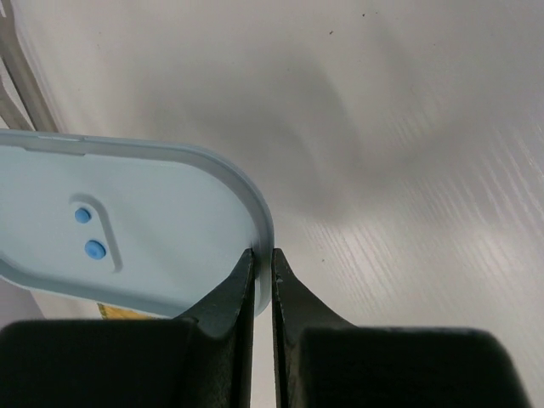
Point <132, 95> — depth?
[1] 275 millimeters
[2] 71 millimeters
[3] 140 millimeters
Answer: [1] 275 millimeters
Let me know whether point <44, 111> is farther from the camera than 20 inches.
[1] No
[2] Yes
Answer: [1] No
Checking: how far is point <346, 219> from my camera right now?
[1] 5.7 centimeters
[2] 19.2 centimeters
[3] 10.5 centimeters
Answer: [2] 19.2 centimeters
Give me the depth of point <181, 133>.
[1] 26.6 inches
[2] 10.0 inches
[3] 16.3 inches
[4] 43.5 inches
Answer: [2] 10.0 inches
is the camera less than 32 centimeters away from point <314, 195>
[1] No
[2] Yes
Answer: [2] Yes
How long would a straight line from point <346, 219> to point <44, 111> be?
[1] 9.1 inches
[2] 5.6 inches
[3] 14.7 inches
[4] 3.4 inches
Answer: [3] 14.7 inches
